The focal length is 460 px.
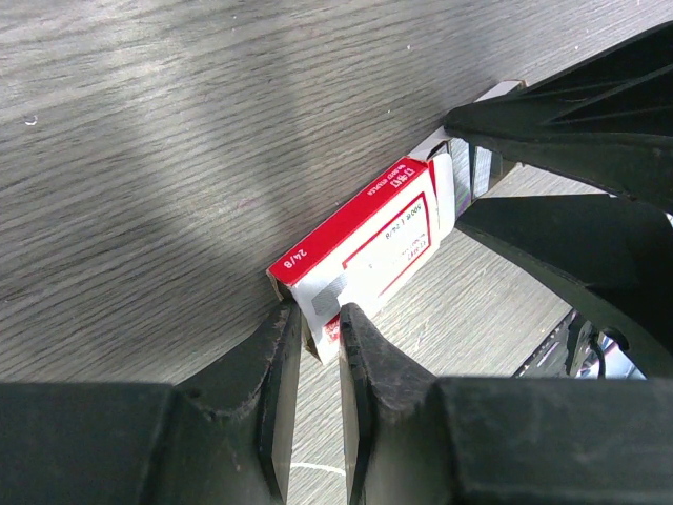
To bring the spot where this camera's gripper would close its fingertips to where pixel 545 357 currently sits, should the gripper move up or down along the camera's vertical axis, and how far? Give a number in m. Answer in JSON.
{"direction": "down", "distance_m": 0.072}

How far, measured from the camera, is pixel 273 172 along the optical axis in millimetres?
127

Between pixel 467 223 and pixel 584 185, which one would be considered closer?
pixel 467 223

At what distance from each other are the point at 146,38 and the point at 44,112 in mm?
25

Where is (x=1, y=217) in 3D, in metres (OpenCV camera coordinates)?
(-0.065, -0.007, 0.085)

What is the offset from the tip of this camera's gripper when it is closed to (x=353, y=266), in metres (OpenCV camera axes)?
(0.013, -0.014, -0.001)

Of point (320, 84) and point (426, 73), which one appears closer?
point (320, 84)

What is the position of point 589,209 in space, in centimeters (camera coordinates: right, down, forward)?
(9.7, -1.6, 17.6)

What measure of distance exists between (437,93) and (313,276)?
0.085 meters

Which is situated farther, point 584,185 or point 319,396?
point 584,185

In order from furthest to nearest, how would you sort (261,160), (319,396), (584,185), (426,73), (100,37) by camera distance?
(584,185)
(319,396)
(426,73)
(261,160)
(100,37)

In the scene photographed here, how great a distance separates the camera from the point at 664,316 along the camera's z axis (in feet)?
0.449

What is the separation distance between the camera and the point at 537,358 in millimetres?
383

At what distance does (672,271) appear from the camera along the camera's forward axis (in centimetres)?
14.8

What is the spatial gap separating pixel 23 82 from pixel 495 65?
0.555ft

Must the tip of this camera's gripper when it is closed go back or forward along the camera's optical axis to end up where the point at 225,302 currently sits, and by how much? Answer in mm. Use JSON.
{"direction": "back", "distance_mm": 18}

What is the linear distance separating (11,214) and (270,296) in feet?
0.242

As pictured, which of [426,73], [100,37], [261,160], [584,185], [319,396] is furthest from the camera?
[584,185]

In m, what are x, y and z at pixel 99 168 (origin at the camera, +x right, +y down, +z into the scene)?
(-0.051, -0.018, 0.095)

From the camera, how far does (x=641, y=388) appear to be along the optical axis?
0.034 m

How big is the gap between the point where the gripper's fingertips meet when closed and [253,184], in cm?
4.8

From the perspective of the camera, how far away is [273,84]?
0.387 feet

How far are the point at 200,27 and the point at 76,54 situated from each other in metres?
0.027

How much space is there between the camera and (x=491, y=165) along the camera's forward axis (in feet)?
0.641

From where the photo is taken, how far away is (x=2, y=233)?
0.283 feet

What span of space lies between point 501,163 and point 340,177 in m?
0.090

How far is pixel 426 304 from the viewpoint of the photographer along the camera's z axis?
0.215 m
